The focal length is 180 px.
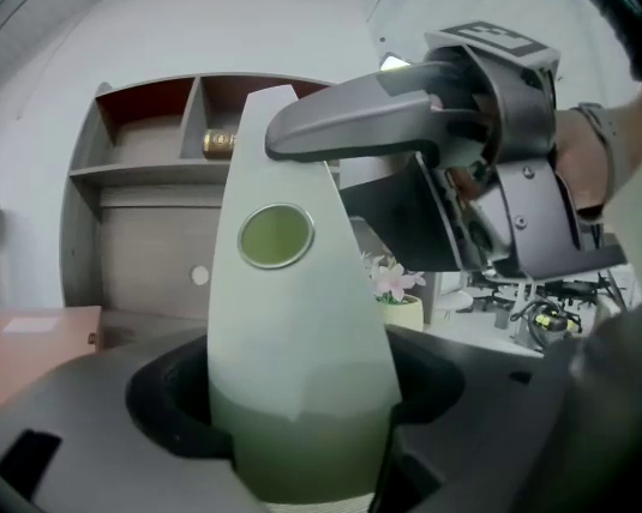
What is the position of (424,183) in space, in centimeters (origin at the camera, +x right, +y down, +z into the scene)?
(5.5, -3.7, 8.6)

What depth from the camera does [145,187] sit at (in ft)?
0.984

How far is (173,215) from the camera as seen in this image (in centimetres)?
34.2

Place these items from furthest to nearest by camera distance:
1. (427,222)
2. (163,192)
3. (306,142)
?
(163,192), (427,222), (306,142)

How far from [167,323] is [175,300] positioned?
0.060 metres

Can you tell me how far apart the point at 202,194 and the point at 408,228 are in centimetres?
42.5

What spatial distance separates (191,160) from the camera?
238 millimetres

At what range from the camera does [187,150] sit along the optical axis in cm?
25.4

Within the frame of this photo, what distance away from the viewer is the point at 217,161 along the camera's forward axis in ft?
0.822

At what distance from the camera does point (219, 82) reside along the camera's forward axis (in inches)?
9.64

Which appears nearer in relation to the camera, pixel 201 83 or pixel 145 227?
pixel 201 83

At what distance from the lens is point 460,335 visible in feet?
1.201

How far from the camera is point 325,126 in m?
0.064

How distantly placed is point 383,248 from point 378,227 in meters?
0.423

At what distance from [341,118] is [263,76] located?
1.281 ft

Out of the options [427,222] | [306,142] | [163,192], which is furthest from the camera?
[163,192]

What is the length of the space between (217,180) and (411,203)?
0.381 m

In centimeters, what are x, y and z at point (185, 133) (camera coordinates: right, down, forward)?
(-24.4, -22.2, 23.2)

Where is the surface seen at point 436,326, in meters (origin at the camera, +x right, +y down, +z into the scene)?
(0.284, 0.175, 0.405)

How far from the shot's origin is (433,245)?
0.101m

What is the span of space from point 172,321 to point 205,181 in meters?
0.339

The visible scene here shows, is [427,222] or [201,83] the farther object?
[201,83]

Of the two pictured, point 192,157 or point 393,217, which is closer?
point 393,217
